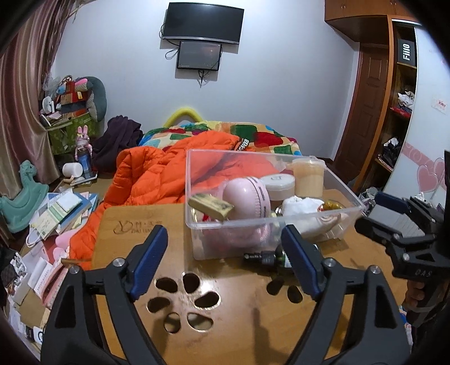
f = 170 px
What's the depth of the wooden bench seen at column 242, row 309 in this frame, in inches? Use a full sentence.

Measured from the camera, the wooden bench seen at column 242, row 309 is 5.9 in away.

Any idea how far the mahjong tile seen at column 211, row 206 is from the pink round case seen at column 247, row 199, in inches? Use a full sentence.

The 3D distance between the mahjong tile seen at column 211, row 206 and the pink round case seen at column 247, row 199 comes to 1.5 in.

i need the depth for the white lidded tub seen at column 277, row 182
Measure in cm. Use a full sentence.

The camera is separated from the white lidded tub seen at column 277, row 182 by 27.7 cm.

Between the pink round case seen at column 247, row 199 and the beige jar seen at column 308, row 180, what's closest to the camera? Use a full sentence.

Of the two, the pink round case seen at column 247, row 199 and the beige jar seen at column 308, row 180, the one nearest the camera is the pink round case.

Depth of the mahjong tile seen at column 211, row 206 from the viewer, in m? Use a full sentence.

From the viewpoint of this photo, the mahjong tile seen at column 211, row 206 is 0.156 m away.

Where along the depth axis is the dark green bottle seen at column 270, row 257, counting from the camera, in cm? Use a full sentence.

In camera coordinates, the dark green bottle seen at column 270, row 257 has a depth of 18.1 cm.

